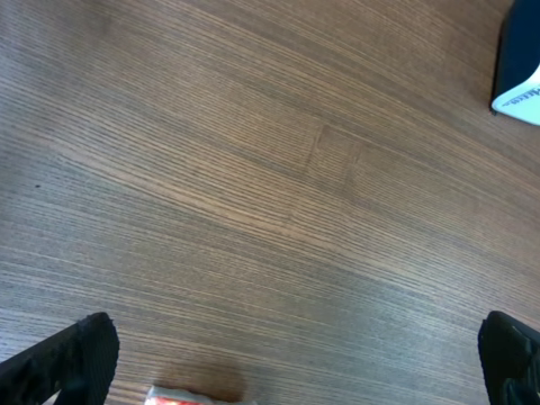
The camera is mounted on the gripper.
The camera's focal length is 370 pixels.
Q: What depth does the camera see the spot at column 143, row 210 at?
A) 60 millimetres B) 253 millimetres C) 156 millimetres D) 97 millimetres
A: B)
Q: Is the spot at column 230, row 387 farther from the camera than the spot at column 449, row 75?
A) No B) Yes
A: A)
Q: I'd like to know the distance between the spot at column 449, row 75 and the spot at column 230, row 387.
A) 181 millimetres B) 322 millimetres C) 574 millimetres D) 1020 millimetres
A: B)
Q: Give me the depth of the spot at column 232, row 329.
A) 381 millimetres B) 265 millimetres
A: B)
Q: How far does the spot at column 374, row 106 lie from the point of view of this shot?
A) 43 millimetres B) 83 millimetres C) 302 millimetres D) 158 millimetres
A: C)
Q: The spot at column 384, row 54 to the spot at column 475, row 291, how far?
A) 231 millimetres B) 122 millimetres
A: A)
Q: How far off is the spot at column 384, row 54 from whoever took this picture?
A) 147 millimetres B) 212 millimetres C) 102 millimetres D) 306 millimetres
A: D)
